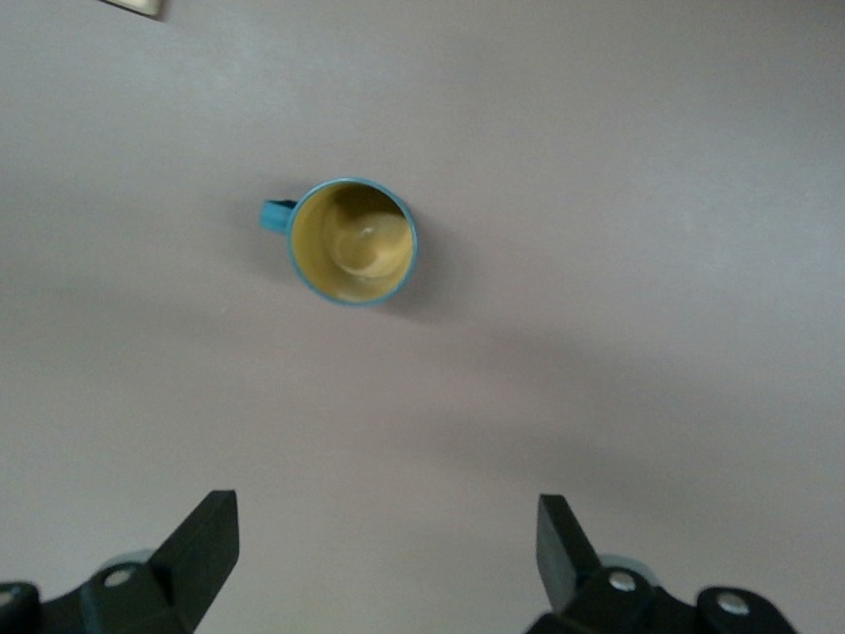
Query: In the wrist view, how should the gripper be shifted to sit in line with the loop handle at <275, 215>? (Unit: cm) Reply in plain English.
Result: You point straight at the loop handle at <275, 215> after moving 8.6 cm to the left and 10.7 cm up.
